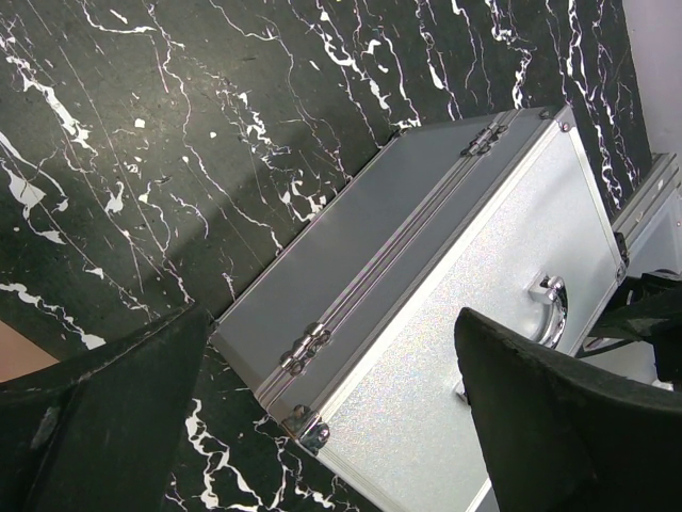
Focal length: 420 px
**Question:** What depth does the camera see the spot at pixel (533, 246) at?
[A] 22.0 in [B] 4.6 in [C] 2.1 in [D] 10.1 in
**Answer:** [D] 10.1 in

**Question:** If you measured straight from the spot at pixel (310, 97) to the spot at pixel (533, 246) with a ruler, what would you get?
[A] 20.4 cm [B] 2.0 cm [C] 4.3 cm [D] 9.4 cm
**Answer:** [A] 20.4 cm

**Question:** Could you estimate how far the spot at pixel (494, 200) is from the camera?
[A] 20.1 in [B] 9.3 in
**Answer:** [B] 9.3 in

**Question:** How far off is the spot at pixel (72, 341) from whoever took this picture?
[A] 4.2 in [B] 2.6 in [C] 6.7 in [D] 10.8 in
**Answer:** [D] 10.8 in

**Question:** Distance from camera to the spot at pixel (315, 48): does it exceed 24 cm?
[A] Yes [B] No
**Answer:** [A] Yes

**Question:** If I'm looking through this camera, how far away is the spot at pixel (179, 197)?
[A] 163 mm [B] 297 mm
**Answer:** [B] 297 mm

